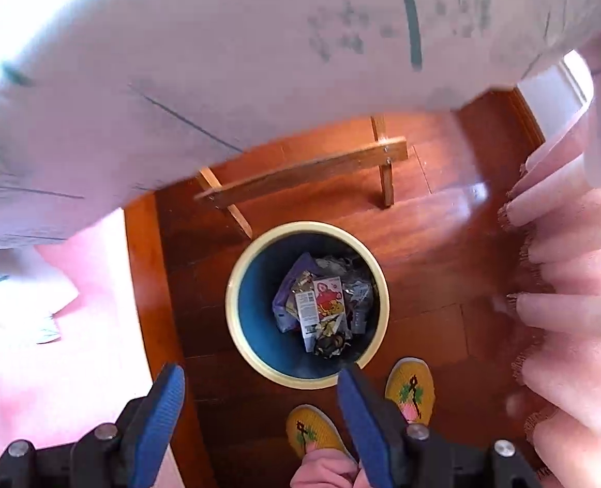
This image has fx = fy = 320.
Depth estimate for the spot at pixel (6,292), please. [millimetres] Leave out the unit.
240
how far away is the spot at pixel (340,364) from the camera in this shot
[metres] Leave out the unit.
0.473
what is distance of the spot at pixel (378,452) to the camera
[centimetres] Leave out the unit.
6.8
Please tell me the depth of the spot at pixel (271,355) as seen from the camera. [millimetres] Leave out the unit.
479
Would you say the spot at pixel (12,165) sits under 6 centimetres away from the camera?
No.
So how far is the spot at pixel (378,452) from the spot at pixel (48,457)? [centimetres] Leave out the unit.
8.8
